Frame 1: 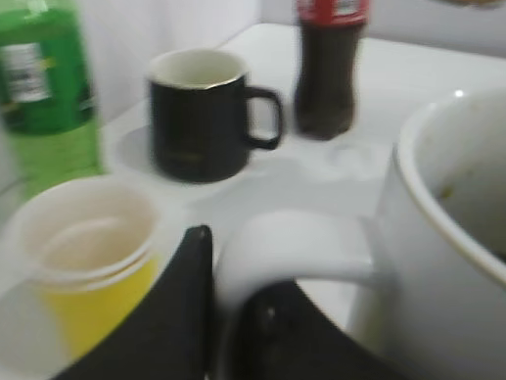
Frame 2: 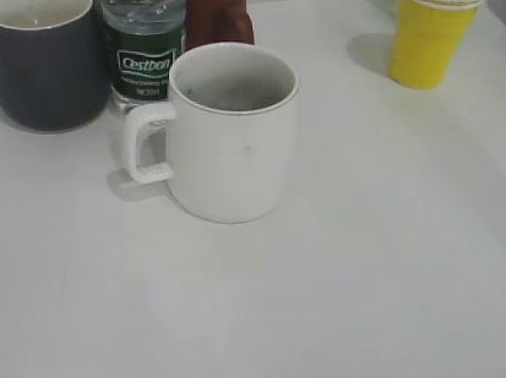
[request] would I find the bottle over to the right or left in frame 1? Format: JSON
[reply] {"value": "left"}
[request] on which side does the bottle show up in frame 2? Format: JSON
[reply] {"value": "left"}
